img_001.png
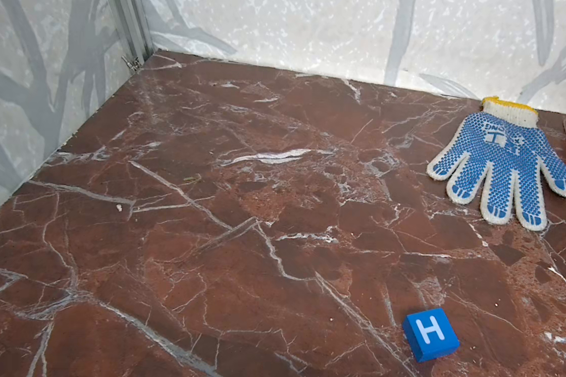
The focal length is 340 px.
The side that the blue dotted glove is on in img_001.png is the right.
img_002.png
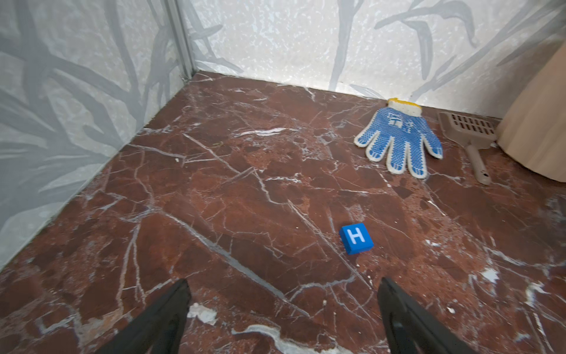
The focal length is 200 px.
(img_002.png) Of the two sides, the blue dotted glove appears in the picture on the right.
